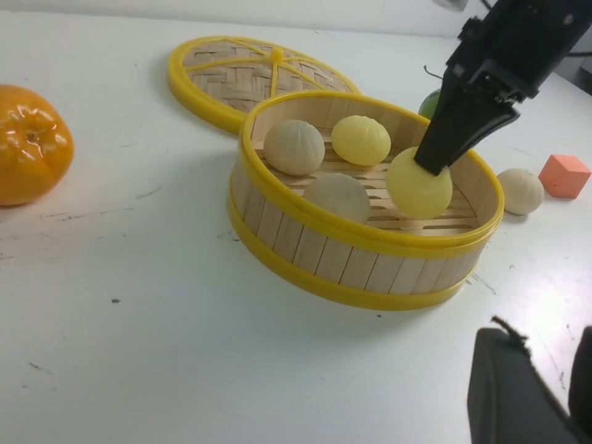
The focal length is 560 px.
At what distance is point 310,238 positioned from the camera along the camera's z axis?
37.5 cm

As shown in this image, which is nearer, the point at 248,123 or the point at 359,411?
the point at 359,411

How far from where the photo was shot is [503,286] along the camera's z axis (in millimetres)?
451

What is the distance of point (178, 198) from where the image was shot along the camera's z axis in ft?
1.46

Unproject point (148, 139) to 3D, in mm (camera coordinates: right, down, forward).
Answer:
(-130, -73, 502)

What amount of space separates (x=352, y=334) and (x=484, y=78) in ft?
0.64

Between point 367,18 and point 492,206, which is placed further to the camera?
point 367,18

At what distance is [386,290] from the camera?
385 mm

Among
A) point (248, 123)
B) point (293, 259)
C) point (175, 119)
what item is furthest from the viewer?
point (175, 119)

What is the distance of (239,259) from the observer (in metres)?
0.41

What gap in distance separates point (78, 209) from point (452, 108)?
275 mm

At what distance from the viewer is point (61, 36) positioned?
0.62m

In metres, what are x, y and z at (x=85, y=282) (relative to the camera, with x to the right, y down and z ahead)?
(-0.131, 0.038, 0.358)

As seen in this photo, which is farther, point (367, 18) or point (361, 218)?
point (367, 18)

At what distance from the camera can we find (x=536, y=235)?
526mm

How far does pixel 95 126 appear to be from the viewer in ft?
1.64

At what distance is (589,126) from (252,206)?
2.044 ft

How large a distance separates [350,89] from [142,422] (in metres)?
0.46

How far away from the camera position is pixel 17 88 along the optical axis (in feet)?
1.26

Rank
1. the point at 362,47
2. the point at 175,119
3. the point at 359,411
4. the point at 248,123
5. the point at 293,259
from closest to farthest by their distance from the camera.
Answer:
the point at 359,411, the point at 293,259, the point at 248,123, the point at 175,119, the point at 362,47

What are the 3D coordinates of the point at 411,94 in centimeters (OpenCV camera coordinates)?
(15.2, -17.0, 73.2)

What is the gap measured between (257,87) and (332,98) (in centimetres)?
9.7

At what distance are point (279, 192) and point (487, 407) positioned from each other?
28.7cm
